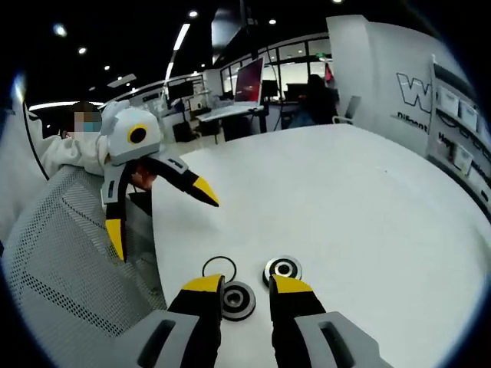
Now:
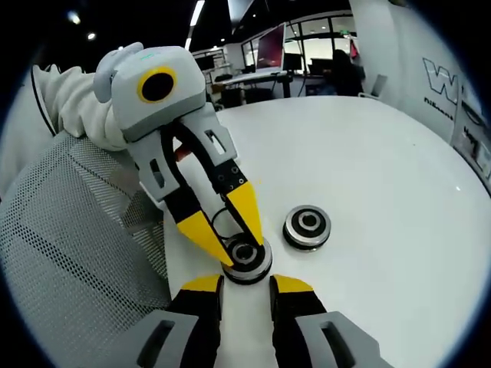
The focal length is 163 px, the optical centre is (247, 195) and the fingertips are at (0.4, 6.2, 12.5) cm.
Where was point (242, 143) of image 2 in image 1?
[220, 190]
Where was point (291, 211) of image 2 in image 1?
[269, 261]
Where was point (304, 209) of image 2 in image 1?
[279, 259]
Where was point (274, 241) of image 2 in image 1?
[255, 286]
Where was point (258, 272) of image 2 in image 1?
[245, 313]
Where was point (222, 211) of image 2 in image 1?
[212, 260]
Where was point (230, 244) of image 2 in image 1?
[222, 292]
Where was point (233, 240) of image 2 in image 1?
[224, 288]
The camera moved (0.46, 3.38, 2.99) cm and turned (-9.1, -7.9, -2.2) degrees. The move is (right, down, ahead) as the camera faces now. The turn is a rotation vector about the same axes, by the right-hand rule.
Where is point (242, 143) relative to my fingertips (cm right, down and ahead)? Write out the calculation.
Match in image 1: (220, 190)
Lens distortion: too large to triangulate
Depth by eye ≈ 29.7 cm
Right of the camera ≈ -1.0 cm
Down from the camera ≈ -9.8 cm
From the fingertips = (right, down, depth) - fingertips = (-1.0, -9.8, 29.7) - (0.4, 6.2, 12.5) = (-1.4, -16.0, 17.2) cm
Between the fingers? no
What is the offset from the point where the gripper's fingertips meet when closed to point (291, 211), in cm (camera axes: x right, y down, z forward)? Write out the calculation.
Match in image 1: (269, 261)
Lens distortion: too large to triangulate
Depth by eye ≈ 14.7 cm
Right of the camera ≈ 4.2 cm
Down from the camera ≈ 1.5 cm
From the fingertips = (right, down, depth) - fingertips = (4.2, 1.5, 14.7) - (0.4, 6.2, 12.5) = (3.8, -4.7, 2.2) cm
Between the fingers? no
